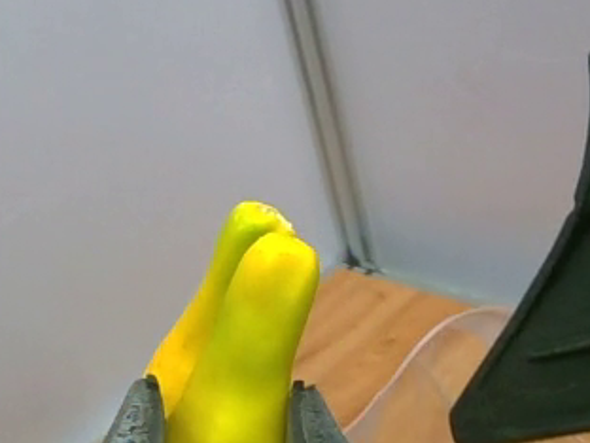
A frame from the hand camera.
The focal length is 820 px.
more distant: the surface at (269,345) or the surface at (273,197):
the surface at (273,197)
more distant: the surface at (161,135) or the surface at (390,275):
the surface at (390,275)
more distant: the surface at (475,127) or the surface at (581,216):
the surface at (475,127)
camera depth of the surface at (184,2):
81.1 cm
